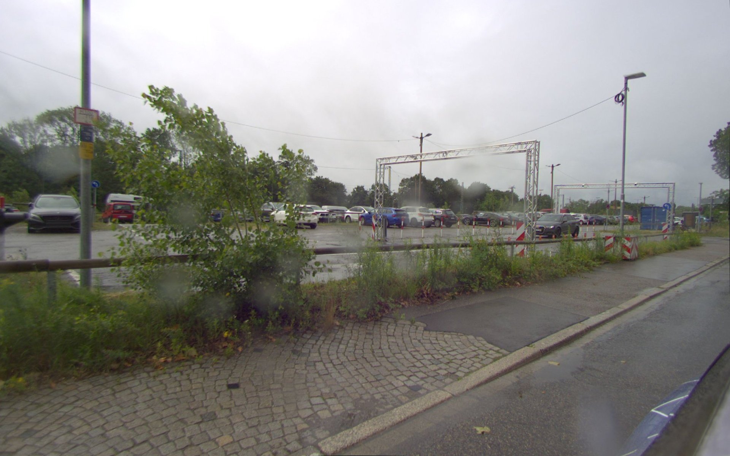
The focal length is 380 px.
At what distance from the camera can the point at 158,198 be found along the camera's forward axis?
4237 millimetres

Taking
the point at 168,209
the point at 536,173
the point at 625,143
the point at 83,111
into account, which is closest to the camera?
the point at 168,209

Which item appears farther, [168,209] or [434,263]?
[434,263]

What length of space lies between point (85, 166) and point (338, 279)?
4.02m

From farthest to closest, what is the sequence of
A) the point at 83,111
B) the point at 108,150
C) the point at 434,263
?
the point at 434,263 > the point at 83,111 > the point at 108,150

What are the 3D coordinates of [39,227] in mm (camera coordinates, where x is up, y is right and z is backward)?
(-146, -12099, -14257)

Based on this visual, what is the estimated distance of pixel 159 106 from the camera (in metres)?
3.85

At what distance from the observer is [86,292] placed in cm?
406

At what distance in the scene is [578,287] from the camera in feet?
26.0

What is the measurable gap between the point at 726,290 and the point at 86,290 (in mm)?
11363

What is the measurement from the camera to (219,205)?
17.2 ft

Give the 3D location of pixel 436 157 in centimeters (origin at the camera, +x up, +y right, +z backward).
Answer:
(241, 289, -1431)

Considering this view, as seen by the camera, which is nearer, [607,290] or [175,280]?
[175,280]

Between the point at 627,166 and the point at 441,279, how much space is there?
10.7 metres

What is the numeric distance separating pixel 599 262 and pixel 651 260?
393 centimetres

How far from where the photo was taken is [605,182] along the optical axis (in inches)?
1018

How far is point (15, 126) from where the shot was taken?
76.5m

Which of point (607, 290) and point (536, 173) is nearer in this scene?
point (607, 290)

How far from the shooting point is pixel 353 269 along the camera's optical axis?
17.6 feet

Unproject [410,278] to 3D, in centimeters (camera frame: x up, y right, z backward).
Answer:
(-90, 86, -644)

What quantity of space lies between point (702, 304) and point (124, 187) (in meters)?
9.17

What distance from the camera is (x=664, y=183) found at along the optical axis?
2325cm

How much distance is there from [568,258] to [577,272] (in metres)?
0.63
